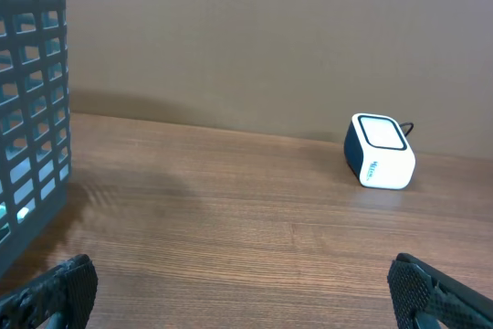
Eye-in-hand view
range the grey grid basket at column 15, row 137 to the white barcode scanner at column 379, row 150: 0.47 metres
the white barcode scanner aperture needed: 0.11 metres
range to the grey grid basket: 0.24 metres
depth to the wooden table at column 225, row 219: 0.38 metres
